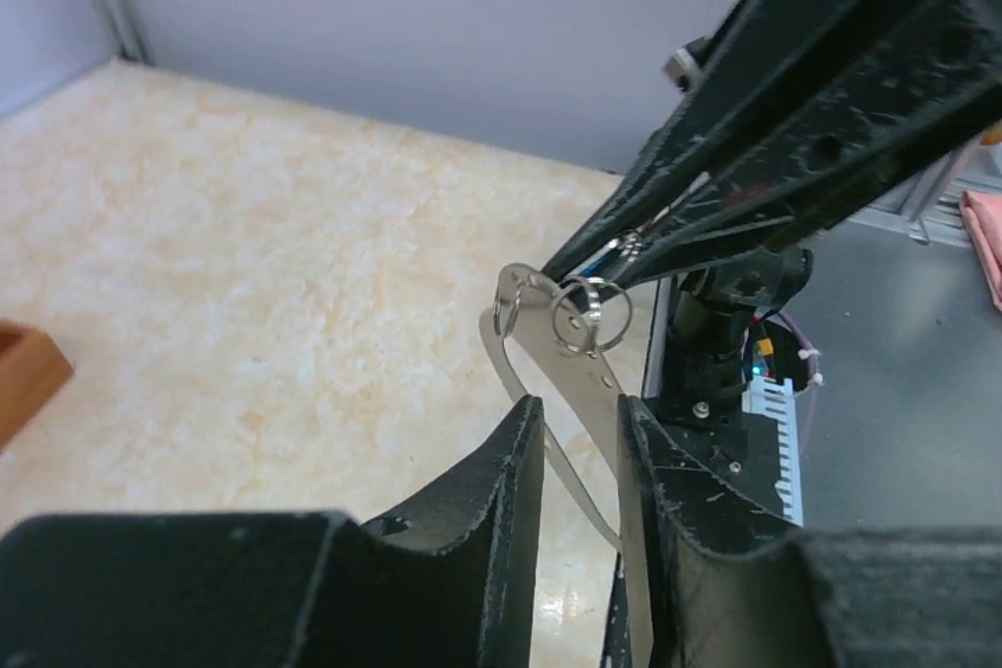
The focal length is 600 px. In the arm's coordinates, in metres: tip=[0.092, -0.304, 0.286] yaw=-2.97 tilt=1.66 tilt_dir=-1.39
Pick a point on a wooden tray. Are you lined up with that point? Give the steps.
Wooden tray: pixel (27, 369)
Spot straight below the gripper: below the image
Gap right in the image ≈ -0.349 m
Gap up in the image ≈ 0.173 m
Image right, in the arm's axes = (cos(yaw), sin(yaw)) = (cos(-2.97), sin(-2.97)) = (-0.985, -0.171)
Image up, in the arm's axes = (-sin(yaw), cos(yaw)) = (0.171, -0.985)
Move = gap right · image right + gap up · image up = -0.349 · (-0.985, -0.171) + 0.173 · (0.171, -0.985) = (0.373, -0.111) m
Goal = tip + move = (0.092, -0.304) + (0.373, -0.111) = (0.465, -0.415) m
Distance to move = √(0.373² + (-0.111)²) = 0.389 m
Lined up (within 0.02 m)? 0.389 ≥ 0.02, so no
